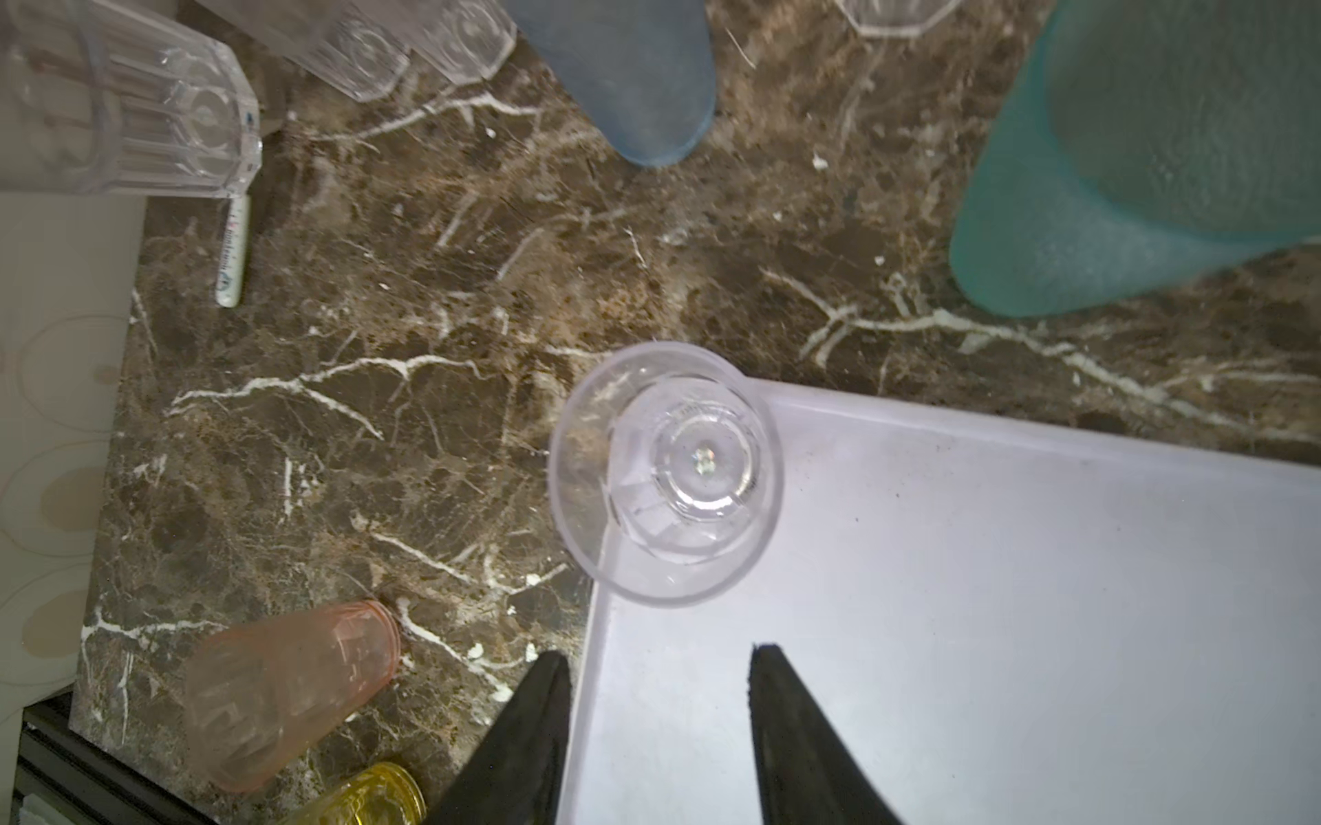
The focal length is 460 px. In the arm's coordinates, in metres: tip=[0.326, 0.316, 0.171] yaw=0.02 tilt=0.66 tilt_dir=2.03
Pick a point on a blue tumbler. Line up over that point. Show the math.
Blue tumbler: pixel (626, 53)
Where the gripper would land: (747, 550)
Gap right in the image: about -0.030 m
Gap up in the image: about 0.190 m
Image right, in the arm's axes = (cos(yaw), sin(yaw)) = (cos(0.02), sin(0.02)) = (1.000, 0.020)
Image up, in the arm's axes = (-sin(yaw), cos(yaw)) = (-0.020, 1.000)
Move = gap right * image right + gap up * image up = -0.030 * (1.000, 0.020) + 0.190 * (-0.020, 1.000) = (-0.034, 0.189) m
New position = tip + move = (0.326, 0.316) + (-0.034, 0.189) = (0.292, 0.505) m
Distance to move = sqrt((-0.034)^2 + 0.189^2) = 0.192 m
Already lined up (within 0.02 m)? 0.192 >= 0.02, so no
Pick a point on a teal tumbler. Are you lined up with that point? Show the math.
Teal tumbler: pixel (1149, 170)
Where the gripper would land: (747, 550)
Gap right in the image: about 0.107 m
Gap up in the image: about 0.101 m
Image right, in the arm's axes = (cos(yaw), sin(yaw)) = (cos(0.02), sin(0.02)) = (1.000, 0.020)
Image up, in the arm's axes = (-sin(yaw), cos(yaw)) = (-0.020, 1.000)
Move = gap right * image right + gap up * image up = 0.107 * (1.000, 0.020) + 0.101 * (-0.020, 1.000) = (0.105, 0.103) m
New position = tip + move = (0.326, 0.316) + (0.105, 0.103) = (0.431, 0.419) m
Distance to move = sqrt(0.105^2 + 0.103^2) = 0.147 m
Lined up (within 0.02 m)? 0.147 >= 0.02, so no
